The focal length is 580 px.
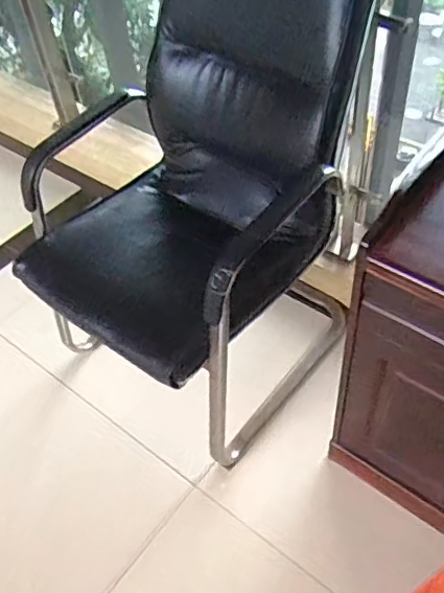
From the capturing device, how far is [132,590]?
125.5 centimetres

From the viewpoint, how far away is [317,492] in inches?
53.80

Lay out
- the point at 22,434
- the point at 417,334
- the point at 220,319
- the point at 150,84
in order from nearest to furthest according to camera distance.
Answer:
the point at 417,334, the point at 220,319, the point at 150,84, the point at 22,434

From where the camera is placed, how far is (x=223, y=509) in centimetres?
129.7

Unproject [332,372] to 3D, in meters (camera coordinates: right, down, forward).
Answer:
(0.273, 0.186, 1.440)

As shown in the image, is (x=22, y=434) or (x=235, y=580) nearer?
(x=235, y=580)

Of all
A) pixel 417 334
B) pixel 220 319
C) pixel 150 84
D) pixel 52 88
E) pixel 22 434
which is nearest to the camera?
pixel 417 334

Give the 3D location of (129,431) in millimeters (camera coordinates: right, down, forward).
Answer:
(-221, 319, 1410)

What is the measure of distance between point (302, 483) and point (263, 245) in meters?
0.563

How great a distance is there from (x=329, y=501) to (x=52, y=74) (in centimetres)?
137.9

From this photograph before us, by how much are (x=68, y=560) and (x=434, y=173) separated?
1.116 m

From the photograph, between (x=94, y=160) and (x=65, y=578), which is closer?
(x=65, y=578)

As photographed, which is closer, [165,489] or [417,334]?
[417,334]

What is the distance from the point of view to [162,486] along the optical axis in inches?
52.42

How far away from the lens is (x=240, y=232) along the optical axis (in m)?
1.260

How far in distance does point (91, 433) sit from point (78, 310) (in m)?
0.428

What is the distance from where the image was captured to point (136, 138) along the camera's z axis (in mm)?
1836

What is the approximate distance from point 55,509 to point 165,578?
0.320 m

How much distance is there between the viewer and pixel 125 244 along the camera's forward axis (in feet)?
4.025

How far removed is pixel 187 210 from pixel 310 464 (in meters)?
0.658

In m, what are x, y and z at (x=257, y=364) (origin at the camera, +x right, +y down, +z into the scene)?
(0.104, 0.198, 1.719)

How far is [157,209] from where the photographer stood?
1293mm

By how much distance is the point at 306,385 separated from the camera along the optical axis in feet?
4.728
